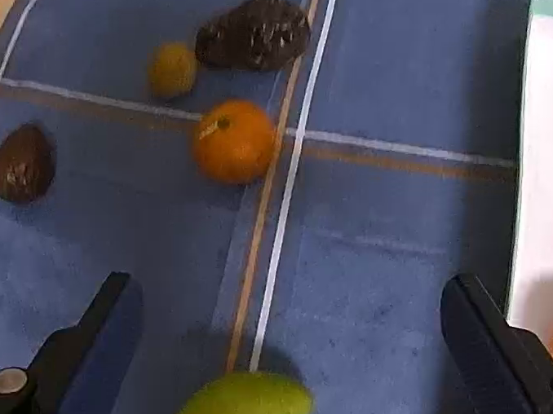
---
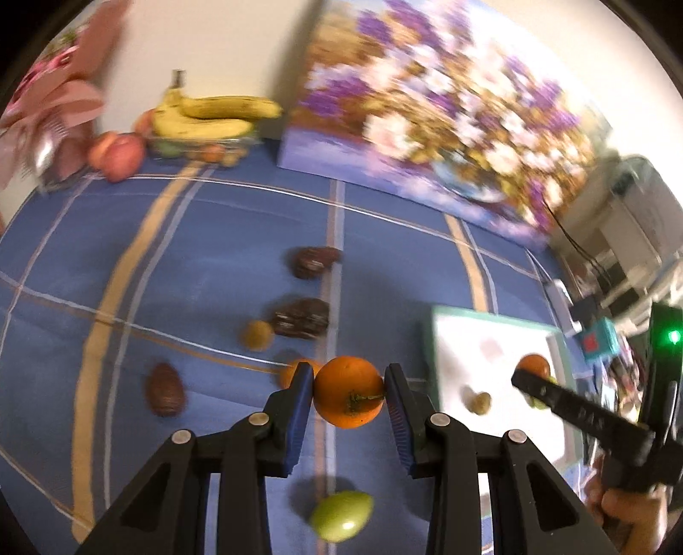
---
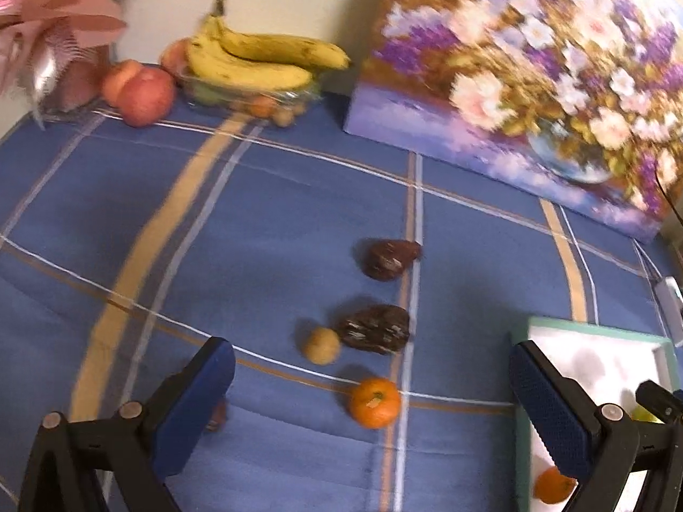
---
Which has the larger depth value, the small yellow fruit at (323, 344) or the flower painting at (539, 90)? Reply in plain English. It would be the flower painting.
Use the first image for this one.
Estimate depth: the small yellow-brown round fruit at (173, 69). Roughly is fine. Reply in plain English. It's roughly 9 in from the lens.
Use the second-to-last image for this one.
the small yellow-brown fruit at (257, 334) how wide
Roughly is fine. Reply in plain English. Looks like 1 in.
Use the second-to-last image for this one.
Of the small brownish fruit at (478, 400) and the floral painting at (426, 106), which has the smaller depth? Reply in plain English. The small brownish fruit is nearer.
